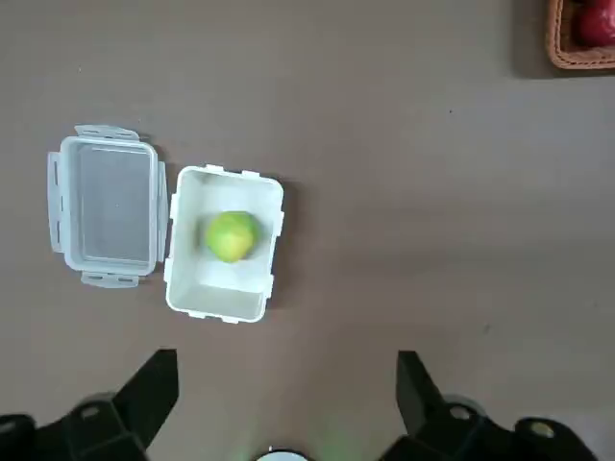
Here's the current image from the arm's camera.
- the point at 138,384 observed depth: 114 millimetres
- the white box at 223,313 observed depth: 570 millimetres
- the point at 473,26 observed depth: 586 millimetres
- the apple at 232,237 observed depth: 577 millimetres
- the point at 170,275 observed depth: 552 millimetres
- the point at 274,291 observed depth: 666 millimetres
